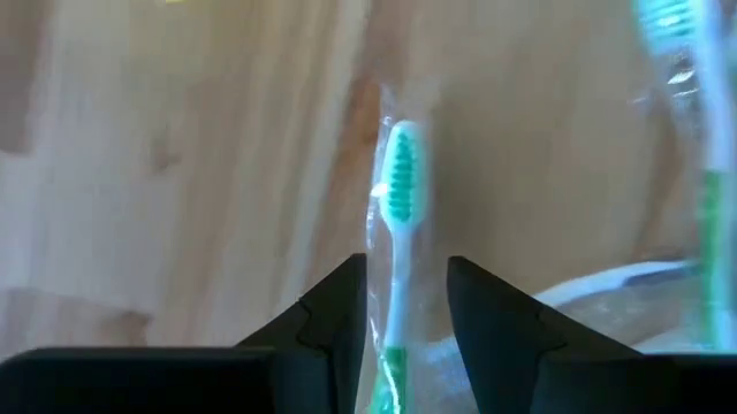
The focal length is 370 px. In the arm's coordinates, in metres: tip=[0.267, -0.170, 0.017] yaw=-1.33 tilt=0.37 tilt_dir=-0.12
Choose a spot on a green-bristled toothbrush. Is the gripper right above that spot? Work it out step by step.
Green-bristled toothbrush: at (396, 248)
Going straight down, the gripper lands at: (398, 270)
Gap right in the image ≈ -0.001 m
Gap up in the image ≈ 0.008 m
Image right, in the arm's axes = (cos(yaw), sin(yaw)) = (cos(-1.33), sin(-1.33)) = (0.238, -0.971)
Image up, in the arm's axes = (-sin(yaw), cos(yaw)) = (0.971, 0.238)
Move = gap right * image right + gap up * image up = -0.001 * (0.238, -0.971) + 0.008 * (0.971, 0.238) = (0.008, 0.003) m
Goal = tip + move = (0.267, -0.170) + (0.008, 0.003) = (0.275, -0.167) m
Length of the move = sqrt(0.008^2 + 0.003^2) = 0.009 m
Lined up (within 0.02 m)? 0.009 < 0.02, so yes
